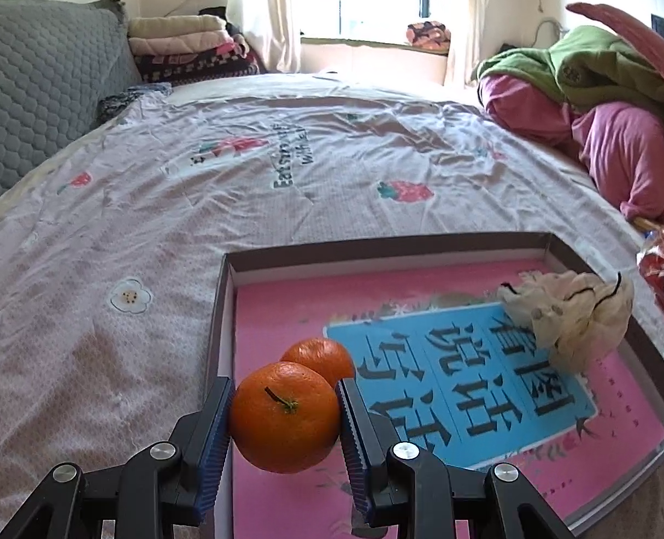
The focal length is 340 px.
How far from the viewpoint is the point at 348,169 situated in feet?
1.400

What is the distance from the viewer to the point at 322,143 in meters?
0.494

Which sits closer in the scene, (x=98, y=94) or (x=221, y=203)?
(x=221, y=203)

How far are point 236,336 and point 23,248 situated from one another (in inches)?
11.71

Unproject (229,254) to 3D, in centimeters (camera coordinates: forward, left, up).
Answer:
(23.3, 7.3, 1.1)

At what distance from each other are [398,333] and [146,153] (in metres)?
0.471

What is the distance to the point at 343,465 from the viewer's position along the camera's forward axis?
14.1 cm

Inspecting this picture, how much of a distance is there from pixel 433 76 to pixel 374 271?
2.987 m

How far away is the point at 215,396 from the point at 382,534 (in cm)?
9.8

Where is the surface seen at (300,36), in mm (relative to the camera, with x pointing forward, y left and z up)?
(2250, 180, 1896)

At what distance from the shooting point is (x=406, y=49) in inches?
93.15

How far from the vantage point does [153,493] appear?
0.053 metres

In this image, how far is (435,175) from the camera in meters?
0.439

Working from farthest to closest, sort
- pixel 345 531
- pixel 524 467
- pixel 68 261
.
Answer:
pixel 68 261 > pixel 524 467 > pixel 345 531

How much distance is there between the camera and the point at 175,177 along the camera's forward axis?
38.2 centimetres

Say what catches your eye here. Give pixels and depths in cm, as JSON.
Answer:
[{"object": "orange mandarin", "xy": [286, 419], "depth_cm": 9.1}, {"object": "pale pink strawberry-print sheet", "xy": [74, 307], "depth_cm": 19.8}, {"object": "shallow cardboard tray", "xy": [219, 307], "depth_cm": 19.2}]

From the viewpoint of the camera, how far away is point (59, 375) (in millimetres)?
152

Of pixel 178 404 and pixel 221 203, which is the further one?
pixel 221 203
